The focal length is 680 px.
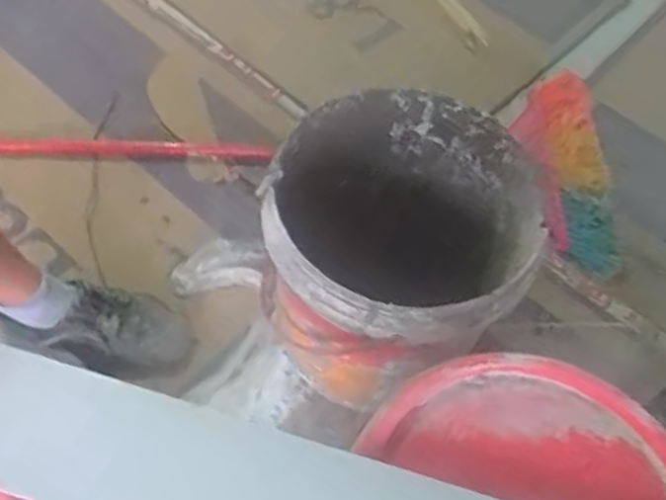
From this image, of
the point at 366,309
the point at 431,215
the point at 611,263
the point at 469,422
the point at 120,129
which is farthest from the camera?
the point at 120,129

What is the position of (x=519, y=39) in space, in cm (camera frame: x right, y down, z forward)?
(37.0, -41.9, 136.0)

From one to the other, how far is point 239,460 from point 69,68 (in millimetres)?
1024

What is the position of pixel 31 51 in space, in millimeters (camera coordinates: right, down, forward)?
(-584, -383, 1322)

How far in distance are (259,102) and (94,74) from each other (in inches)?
12.90

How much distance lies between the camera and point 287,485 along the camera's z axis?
1.748 ft

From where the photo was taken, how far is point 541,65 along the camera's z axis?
1318 millimetres

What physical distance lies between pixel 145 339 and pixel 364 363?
0.359 meters

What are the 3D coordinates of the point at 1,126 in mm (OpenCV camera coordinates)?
(-592, -220, 1221)

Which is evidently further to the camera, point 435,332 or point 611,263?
point 611,263

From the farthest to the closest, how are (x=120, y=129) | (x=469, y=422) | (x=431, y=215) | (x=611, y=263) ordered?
(x=120, y=129), (x=611, y=263), (x=431, y=215), (x=469, y=422)

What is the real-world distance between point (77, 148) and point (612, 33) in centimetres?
101.1

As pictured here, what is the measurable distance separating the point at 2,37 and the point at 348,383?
99.0cm

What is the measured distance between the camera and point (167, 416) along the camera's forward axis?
0.551 meters

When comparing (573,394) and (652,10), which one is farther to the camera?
(652,10)

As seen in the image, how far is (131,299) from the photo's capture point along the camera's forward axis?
0.989 meters

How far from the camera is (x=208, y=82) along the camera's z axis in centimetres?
129.2

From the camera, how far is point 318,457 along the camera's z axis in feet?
1.788

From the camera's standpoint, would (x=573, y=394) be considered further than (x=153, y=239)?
No

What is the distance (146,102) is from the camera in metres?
1.270

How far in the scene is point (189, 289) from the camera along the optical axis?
1.052 metres

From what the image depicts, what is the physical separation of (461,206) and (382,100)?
0.593ft

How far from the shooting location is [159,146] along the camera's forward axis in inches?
47.26
